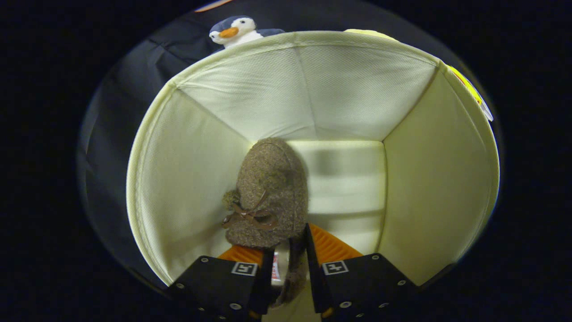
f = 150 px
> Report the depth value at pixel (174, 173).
It's roughly 0.086 meters from the lens.
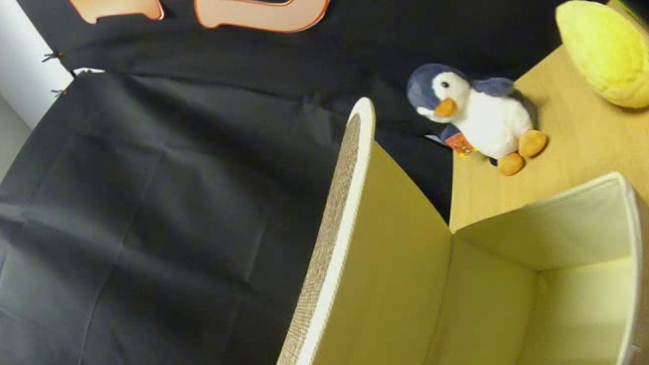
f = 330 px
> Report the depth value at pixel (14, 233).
It's roughly 0.629 meters from the lens.
